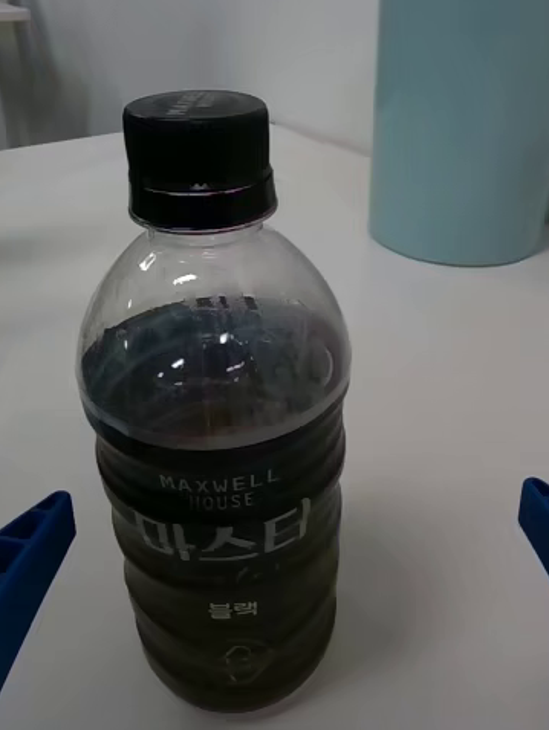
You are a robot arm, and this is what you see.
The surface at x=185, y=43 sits 99.5 centimeters from the camera.
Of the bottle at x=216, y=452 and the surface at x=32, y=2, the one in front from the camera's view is the bottle at x=216, y=452.
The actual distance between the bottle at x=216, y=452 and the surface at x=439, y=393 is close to 23.0 centimeters.
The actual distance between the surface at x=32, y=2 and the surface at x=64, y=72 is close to 24.8 centimeters.
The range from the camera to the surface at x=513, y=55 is 37.8 centimeters.
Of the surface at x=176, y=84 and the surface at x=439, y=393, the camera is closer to the surface at x=439, y=393.
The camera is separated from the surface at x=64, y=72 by 155.3 centimeters.
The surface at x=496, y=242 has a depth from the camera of 45.7 centimeters.
